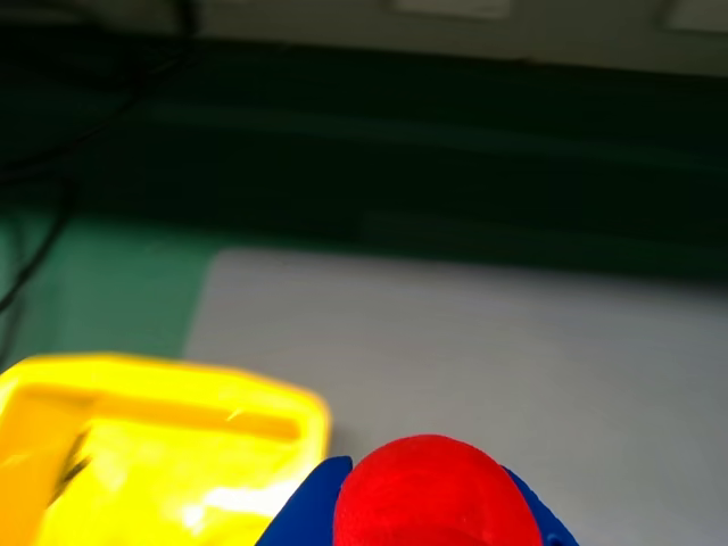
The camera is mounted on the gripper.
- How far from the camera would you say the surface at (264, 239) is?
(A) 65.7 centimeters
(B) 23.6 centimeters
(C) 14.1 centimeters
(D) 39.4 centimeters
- (B)
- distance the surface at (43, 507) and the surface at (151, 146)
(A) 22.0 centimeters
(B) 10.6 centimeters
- (A)
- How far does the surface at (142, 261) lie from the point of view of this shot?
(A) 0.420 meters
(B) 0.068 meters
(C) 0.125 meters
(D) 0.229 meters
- (D)
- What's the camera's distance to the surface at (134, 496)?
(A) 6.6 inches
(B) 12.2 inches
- (A)
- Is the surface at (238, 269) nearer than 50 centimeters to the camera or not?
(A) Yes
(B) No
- (A)
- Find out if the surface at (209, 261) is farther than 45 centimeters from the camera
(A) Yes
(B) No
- (B)
